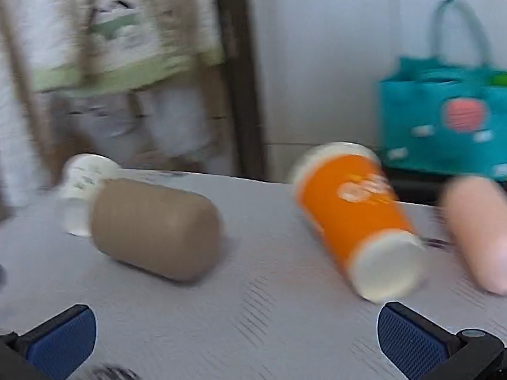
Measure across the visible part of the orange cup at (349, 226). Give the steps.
Physical size ≈ 6.8 cm
Edges: (323, 241), (398, 201)
Size in pixels = √((398 - 323)² + (241 - 201)²) = 85 px
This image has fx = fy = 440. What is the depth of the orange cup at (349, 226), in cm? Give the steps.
Distance = focal length × physical size / size in pixels = 440 × 6.8 / 85 = 35.2 cm
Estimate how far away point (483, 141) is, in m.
0.752
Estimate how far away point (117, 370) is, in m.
0.288
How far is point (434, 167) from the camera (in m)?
0.838
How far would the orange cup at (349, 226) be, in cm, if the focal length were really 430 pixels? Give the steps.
Distance = focal length × physical size / size in pixels = 430 × 6.8 / 85 = 34.4 cm
